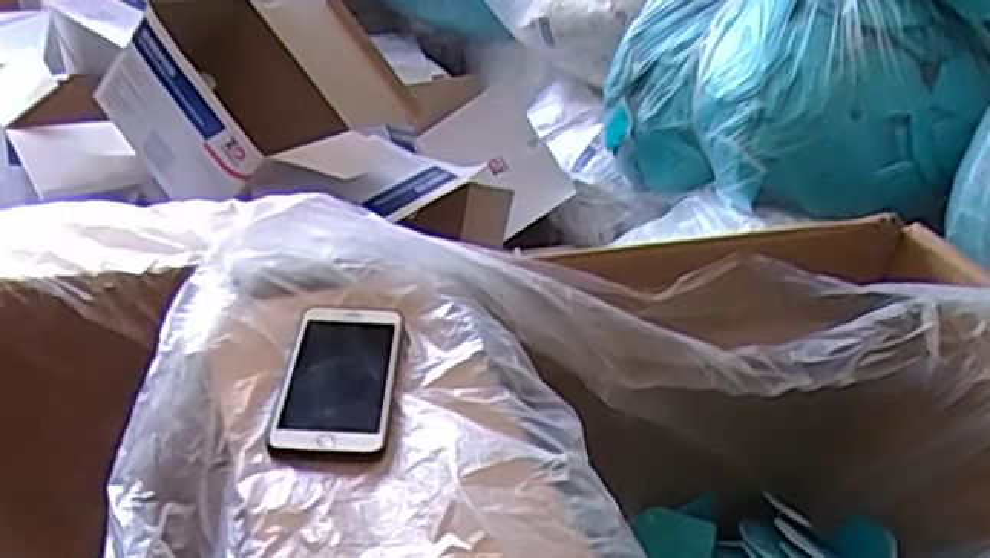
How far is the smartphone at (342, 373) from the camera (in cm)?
69.1
